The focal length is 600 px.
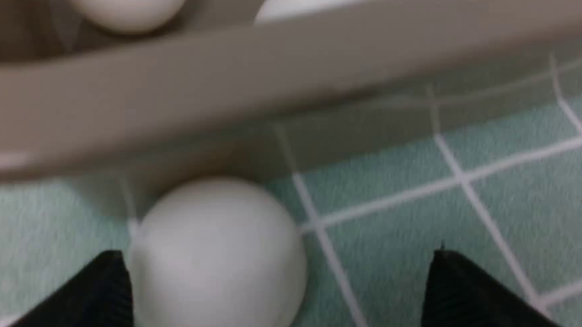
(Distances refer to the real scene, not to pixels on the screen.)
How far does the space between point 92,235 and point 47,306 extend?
65mm

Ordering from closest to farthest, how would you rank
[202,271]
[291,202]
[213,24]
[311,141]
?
[202,271]
[311,141]
[291,202]
[213,24]

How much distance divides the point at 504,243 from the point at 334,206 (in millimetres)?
49

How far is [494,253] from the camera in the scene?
171mm

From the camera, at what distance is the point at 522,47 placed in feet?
0.280

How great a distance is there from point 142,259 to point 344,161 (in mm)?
72

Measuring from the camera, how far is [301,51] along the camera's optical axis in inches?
3.07

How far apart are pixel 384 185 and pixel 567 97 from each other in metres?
0.075

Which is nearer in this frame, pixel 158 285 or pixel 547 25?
pixel 547 25

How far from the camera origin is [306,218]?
0.167 m

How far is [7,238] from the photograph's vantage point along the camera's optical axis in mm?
151

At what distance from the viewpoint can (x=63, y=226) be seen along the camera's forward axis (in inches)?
6.10

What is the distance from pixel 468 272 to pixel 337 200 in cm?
6.9

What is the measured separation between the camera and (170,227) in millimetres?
128

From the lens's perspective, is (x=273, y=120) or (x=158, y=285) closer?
(x=273, y=120)

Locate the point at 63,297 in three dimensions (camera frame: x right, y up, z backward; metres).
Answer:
(-0.036, -0.021, -0.095)

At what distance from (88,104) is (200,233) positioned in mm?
61

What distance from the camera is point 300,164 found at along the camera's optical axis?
162 millimetres

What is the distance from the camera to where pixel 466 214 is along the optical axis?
17.6 centimetres

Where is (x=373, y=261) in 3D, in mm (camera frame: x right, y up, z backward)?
(22, -26, -164)

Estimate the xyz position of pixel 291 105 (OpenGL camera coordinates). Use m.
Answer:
(0.000, 0.007, -0.076)

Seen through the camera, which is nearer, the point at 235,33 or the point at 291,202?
the point at 235,33

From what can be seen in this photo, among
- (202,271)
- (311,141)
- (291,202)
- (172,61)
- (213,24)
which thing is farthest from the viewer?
(213,24)
